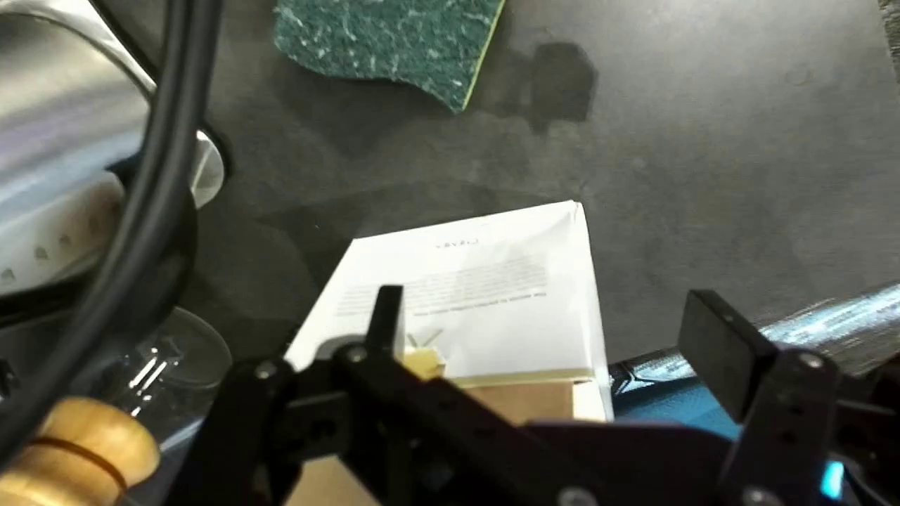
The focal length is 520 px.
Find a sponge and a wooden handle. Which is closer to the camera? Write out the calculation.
Sponge: pixel (408, 41), depth ≈ 26.6 cm
Wooden handle: pixel (88, 457), depth ≈ 34.1 cm
Comparison: 26.6 < 34.1
Answer: sponge
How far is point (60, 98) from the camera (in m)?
0.274
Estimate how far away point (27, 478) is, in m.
0.314
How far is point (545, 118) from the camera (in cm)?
30.3
